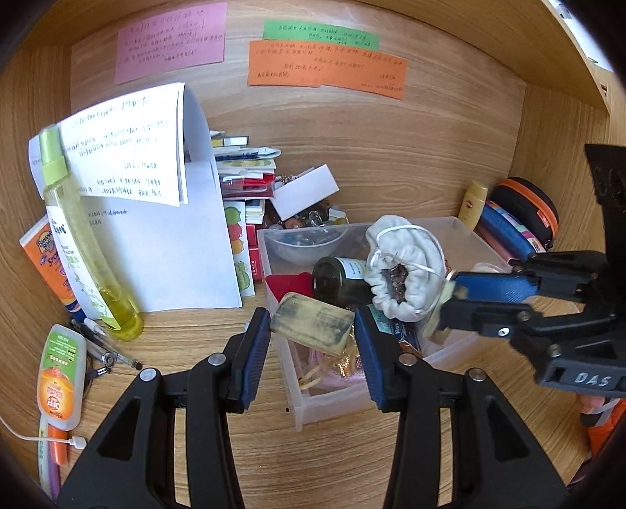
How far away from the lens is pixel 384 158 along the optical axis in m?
0.325

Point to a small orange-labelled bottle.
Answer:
(60, 376)

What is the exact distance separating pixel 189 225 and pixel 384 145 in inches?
10.91

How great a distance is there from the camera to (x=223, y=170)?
6.91 inches

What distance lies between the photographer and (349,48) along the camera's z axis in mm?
215

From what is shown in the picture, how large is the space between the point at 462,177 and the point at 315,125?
11.58 inches

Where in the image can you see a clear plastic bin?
(282,250)

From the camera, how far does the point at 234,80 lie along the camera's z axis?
0.713ft

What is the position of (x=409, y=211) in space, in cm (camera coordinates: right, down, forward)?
(16.5, -7.3, 39.0)

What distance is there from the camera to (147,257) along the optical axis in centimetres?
18.9

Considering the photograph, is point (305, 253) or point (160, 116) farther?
point (305, 253)

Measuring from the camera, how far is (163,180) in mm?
112

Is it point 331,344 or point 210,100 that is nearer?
point 331,344

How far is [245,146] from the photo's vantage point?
0.221 metres

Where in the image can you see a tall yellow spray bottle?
(90, 250)

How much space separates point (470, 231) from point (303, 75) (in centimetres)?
28.3

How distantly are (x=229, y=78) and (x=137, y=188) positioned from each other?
0.193 m

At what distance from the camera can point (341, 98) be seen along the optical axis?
261 millimetres

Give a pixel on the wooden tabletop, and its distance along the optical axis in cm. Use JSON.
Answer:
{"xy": [352, 450], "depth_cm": 13.5}

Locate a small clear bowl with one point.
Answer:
[305, 246]

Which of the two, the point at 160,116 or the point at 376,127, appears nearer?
the point at 160,116

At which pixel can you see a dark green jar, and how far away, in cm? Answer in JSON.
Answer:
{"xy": [340, 274], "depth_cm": 17.8}

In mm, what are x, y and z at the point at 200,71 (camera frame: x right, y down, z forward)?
(-132, -213, 198)
